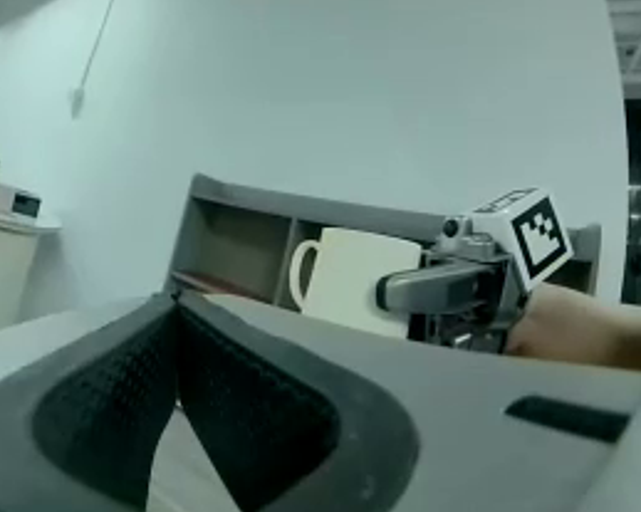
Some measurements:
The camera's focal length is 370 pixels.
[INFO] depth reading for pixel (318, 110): 0.98 metres
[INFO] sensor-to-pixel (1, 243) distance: 0.92 metres
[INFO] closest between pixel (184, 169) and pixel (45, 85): pixel (184, 169)
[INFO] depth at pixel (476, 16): 0.83 metres
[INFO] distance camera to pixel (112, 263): 1.22 metres
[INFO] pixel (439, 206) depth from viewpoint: 0.88 metres
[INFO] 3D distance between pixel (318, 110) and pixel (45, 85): 1.67 metres
